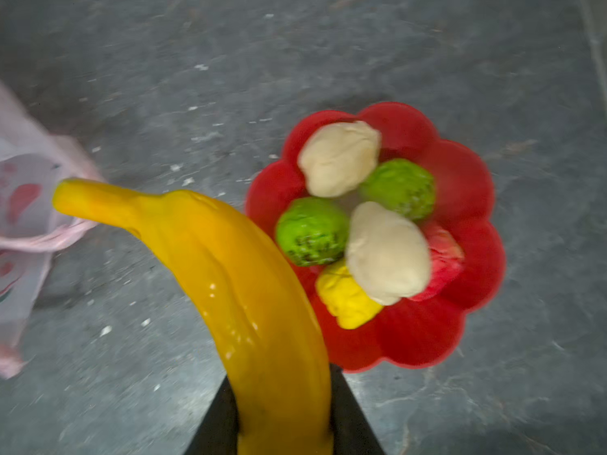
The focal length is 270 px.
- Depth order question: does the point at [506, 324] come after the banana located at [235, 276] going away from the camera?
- Yes
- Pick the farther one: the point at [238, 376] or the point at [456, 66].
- The point at [456, 66]
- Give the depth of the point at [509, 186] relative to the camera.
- 332 millimeters
